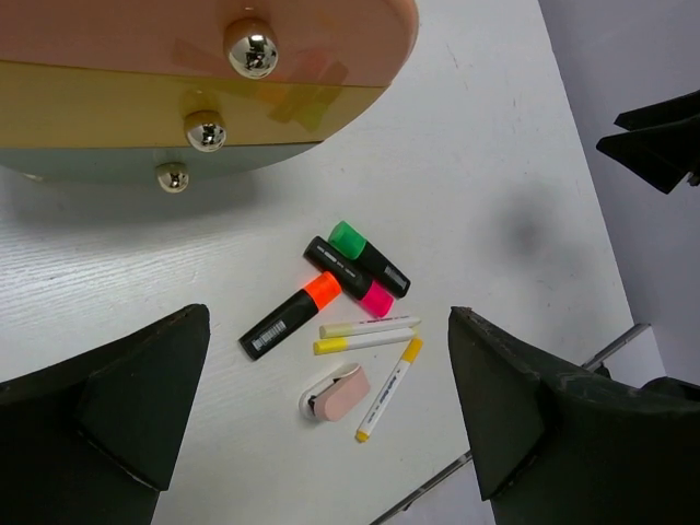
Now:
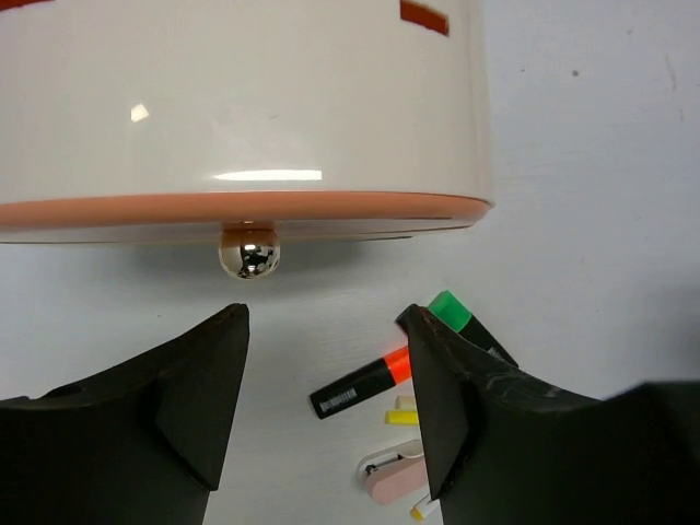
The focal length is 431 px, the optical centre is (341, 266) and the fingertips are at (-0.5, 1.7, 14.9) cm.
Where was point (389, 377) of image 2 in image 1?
[313, 304]
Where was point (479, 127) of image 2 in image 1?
out of view
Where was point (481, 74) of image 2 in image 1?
out of view
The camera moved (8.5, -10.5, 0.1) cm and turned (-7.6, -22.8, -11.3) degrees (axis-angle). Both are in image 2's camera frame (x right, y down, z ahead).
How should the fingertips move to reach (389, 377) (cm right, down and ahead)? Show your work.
In image 1: (313, 304)
Lens distortion: small
Without the rotation = (313, 304) rotated by (7.6, 22.8, 11.3) degrees = (487, 258)
Parallax in y = 258 − 377 = -119 px
Pixels from centre = 258 − 266 = -8 px
Depth = (focal length × move down − pixels from centre × move ahead) ÷ parallax = (431 × (-10.5) − (-8) × 0.1) ÷ (-119) = (-4525.5 − (-0.8)) ÷ (-119) = -4524.7 ÷ (-119) = 38.0 cm
Right of the camera = (x − centre x) × depth ÷ focal length = (389 − 341) × 38.0 ÷ 431 = 4.2 cm
Down from the camera = (y − centre y) × depth ÷ focal length = (377 − 266) × 38.0 ÷ 431 = 9.8 cm
From the fingertips = (right, down, depth) − fingertips = (4.2, 9.8, 38.0) − (-0.5, 1.7, 14.9) = (4.7, 8.1, 23.1) cm
Between the fingers? no
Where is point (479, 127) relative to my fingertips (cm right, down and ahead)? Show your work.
In image 1: out of view, so can't triangulate
Estimated depth ≈ 16.5 cm
Right of the camera = (x − centre x) × depth ÷ focal length = (479 − 341) × 16.5 ÷ 431 = 5.3 cm
Down from the camera = (y − centre y) × depth ÷ focal length = (127 − 266) × 16.5 ÷ 431 = -5.3 cm
From the fingertips = (right, down, depth) − fingertips = (5.3, -5.3, 16.5) − (-0.5, 1.7, 14.9) = (5.8, -7.0, 1.6) cm
Between the fingers? no
